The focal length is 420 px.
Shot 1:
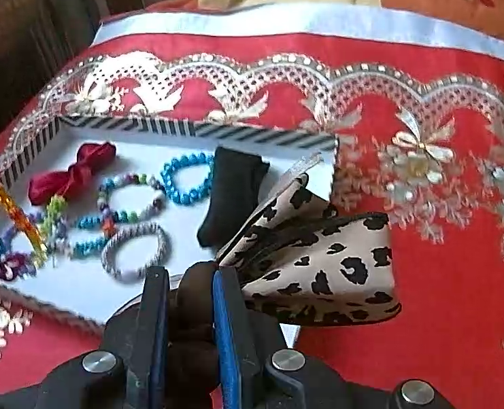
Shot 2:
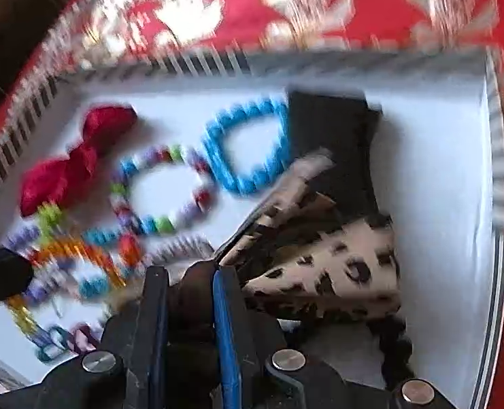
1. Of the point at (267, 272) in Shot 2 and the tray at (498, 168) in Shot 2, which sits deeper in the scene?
The tray at (498, 168) in Shot 2.
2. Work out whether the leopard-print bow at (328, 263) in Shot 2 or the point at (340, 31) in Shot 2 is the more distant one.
The point at (340, 31) in Shot 2.
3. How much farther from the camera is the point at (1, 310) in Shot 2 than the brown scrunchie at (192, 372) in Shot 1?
14.4 cm.
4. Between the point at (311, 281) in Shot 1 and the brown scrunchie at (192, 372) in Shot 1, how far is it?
~4.6 cm.
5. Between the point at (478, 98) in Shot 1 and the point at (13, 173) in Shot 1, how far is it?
~52.5 cm.
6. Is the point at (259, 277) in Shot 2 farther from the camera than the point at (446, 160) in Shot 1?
No.
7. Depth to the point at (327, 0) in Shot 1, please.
~48.8 cm.
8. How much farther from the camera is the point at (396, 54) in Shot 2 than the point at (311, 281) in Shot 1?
7.9 cm.
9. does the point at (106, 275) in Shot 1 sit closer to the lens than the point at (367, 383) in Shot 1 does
No.
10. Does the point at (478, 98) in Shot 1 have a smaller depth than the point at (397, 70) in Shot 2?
No.
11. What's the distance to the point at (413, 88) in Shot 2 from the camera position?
~22.1 cm.
